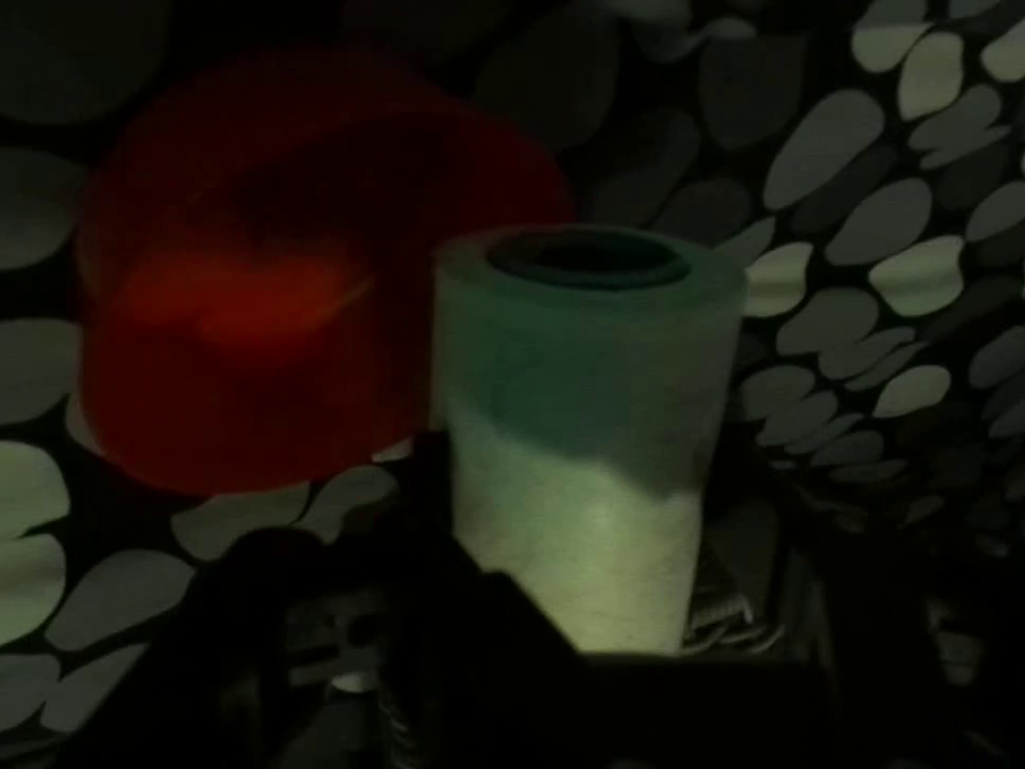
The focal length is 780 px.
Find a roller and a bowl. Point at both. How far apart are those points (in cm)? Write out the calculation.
Roller: pixel (574, 427), depth ≈ 13.6 cm
Bowl: pixel (242, 363), depth ≈ 22.2 cm
Offset in the image plane ≈ 7.9 cm
Depth offset = 22.2 - 13.6 = 8.6 cm
Total distance = √(offset in the image plane² + depth offset²) = √(7.9² + 8.6²) = 11.7 cm
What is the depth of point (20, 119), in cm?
15.6
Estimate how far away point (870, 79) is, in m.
0.255
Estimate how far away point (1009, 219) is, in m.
0.369
